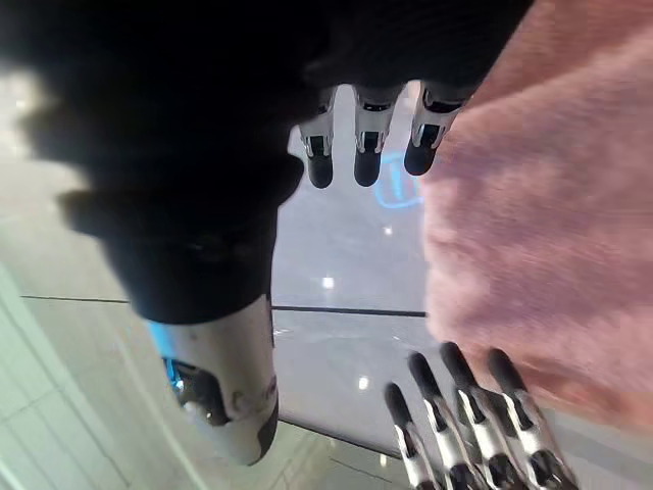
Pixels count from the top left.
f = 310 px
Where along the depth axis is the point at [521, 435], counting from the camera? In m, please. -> Approx. 0.166 m
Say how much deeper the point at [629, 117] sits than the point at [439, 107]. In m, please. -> Approx. 0.036 m
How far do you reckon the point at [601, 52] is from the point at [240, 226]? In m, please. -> Approx. 0.207 m
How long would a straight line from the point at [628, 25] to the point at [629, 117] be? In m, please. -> Approx. 0.043 m
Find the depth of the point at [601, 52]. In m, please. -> Approx. 0.150 m
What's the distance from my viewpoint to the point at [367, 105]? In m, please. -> Approx. 0.127 m
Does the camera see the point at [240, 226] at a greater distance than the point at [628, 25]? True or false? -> False
